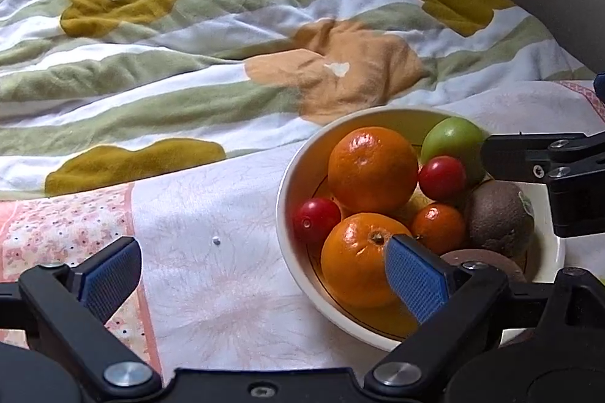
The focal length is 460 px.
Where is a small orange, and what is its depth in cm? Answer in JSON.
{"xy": [353, 254], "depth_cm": 24.4}
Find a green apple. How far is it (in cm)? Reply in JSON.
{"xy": [458, 138], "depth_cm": 29.4}
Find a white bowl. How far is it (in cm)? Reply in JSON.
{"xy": [305, 172], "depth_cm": 31.5}
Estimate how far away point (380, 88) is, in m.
0.685
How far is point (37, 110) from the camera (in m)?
0.691
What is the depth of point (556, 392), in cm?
5.0
